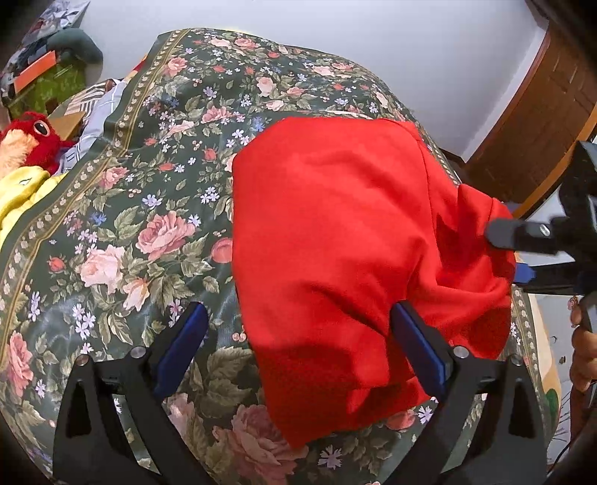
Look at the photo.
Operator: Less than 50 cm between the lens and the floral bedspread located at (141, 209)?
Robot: Yes.
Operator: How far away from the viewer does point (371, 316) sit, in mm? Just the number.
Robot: 102
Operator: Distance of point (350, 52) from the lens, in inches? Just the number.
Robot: 37.9
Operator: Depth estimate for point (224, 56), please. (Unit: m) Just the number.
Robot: 0.336
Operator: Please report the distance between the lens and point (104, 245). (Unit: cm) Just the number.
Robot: 16.8
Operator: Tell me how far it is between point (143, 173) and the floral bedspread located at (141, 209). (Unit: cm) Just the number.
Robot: 6.7
